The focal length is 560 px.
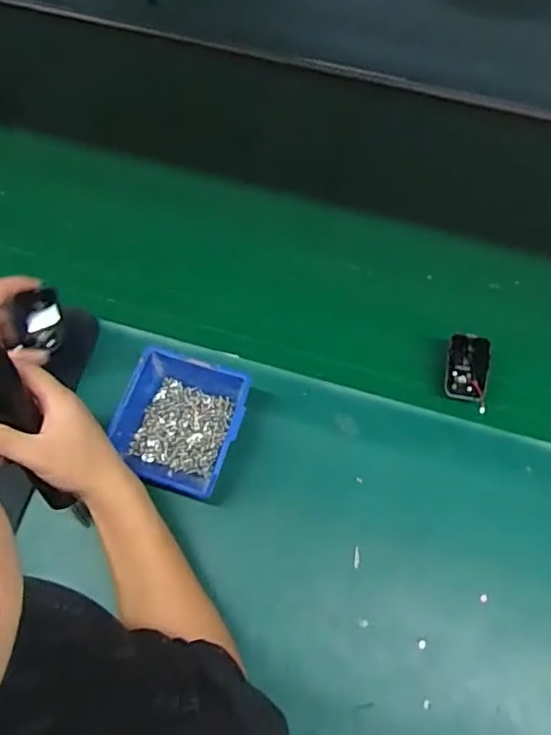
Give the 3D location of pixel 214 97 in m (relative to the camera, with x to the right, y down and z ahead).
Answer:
(-0.096, -0.423, 0.876)

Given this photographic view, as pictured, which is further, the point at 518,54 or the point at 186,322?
the point at 518,54

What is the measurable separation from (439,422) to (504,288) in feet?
0.675

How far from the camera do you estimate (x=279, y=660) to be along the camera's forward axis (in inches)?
19.56

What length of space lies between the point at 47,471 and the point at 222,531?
0.612 feet

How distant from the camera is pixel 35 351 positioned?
55.1 cm

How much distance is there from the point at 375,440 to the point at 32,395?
33.7 cm

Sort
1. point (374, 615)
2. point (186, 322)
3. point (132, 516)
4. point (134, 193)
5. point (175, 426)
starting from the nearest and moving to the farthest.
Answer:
point (132, 516)
point (374, 615)
point (175, 426)
point (186, 322)
point (134, 193)

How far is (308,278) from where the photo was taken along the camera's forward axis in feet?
2.252

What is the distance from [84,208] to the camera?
2.393ft

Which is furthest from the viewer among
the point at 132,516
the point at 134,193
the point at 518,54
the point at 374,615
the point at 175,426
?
the point at 518,54

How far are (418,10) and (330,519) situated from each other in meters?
0.820

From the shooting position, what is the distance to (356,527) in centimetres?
55.1

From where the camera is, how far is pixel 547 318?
663 mm

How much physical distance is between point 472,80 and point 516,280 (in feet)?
1.176

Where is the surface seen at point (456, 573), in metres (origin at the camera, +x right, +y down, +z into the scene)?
(0.173, 0.196, 0.532)

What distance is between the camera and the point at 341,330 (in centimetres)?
65.7

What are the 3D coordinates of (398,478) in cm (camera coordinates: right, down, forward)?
(12.6, 11.4, 57.3)

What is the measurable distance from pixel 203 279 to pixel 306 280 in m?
0.125

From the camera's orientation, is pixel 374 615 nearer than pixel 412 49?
Yes

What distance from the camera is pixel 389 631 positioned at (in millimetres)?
510

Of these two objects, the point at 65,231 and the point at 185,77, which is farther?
the point at 185,77

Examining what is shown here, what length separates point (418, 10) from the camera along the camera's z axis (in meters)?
0.897
